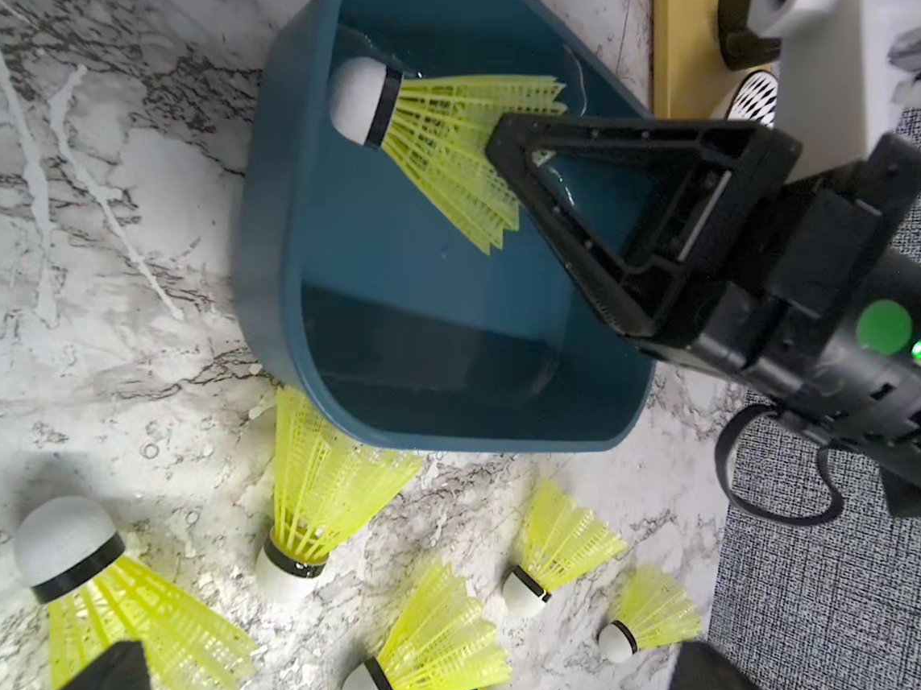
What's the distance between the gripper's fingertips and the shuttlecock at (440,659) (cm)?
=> 18.0
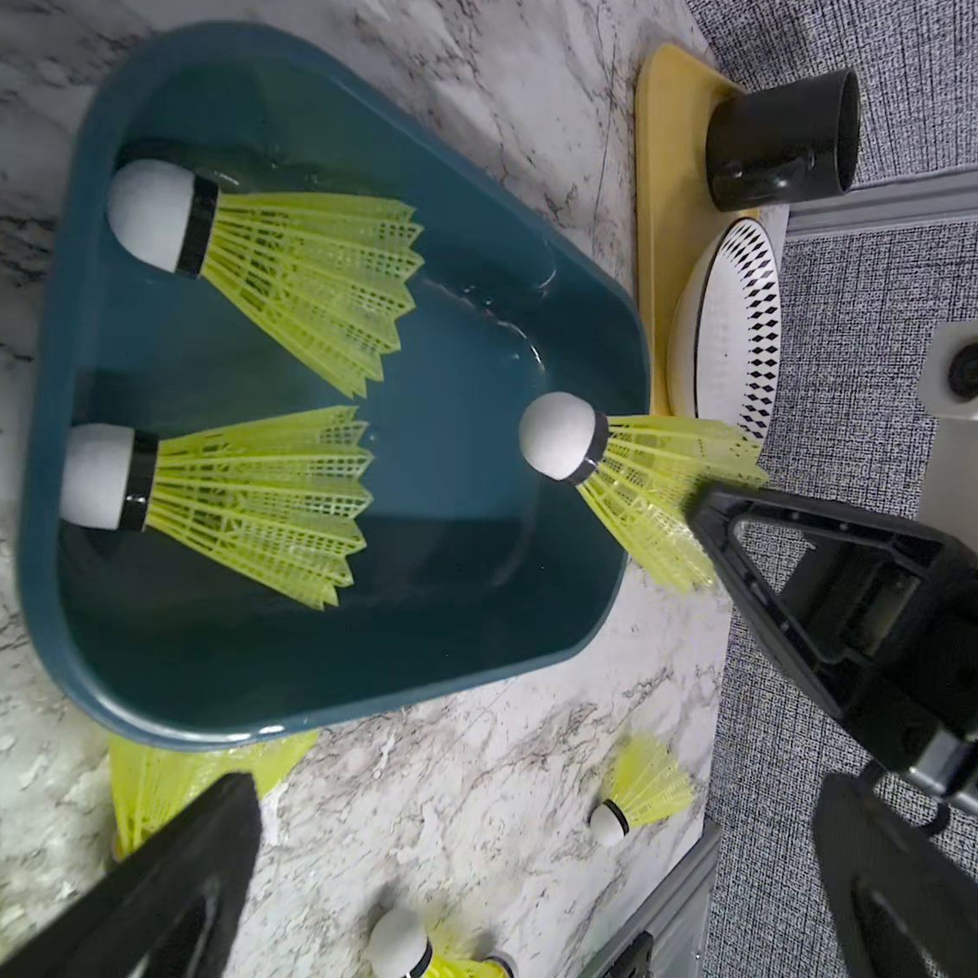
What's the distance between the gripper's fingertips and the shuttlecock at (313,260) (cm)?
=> 14.2
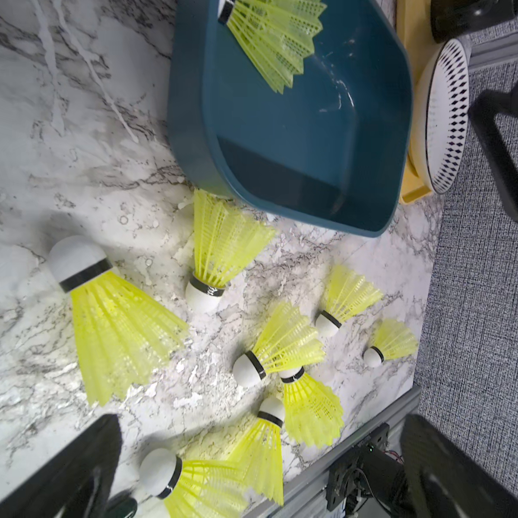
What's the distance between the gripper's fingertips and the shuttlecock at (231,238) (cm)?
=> 11.0
